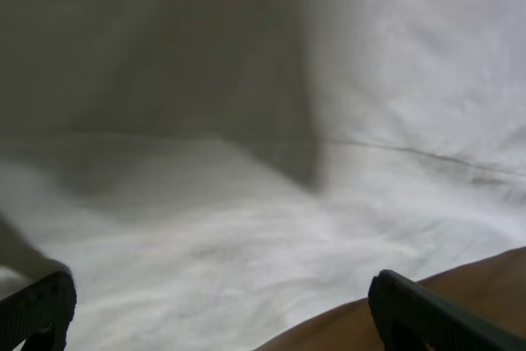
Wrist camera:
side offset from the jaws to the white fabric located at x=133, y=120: Left by 2.4 centimeters.
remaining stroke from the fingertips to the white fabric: 1.5 centimeters.
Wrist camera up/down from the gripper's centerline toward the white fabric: Up.
